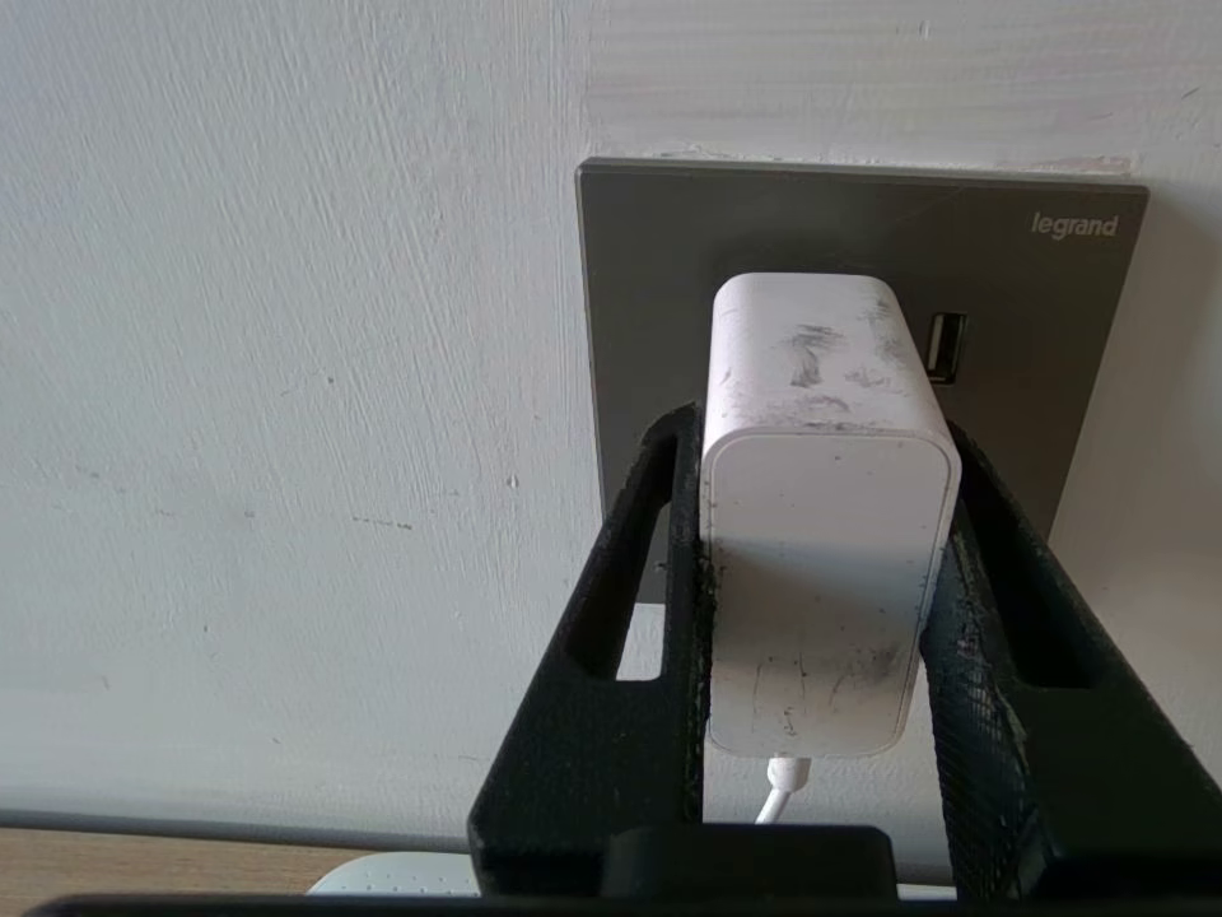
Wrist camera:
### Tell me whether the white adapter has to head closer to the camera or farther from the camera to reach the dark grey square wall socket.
Farther.

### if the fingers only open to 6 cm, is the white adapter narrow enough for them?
Yep.

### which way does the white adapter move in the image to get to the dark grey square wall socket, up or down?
Up.

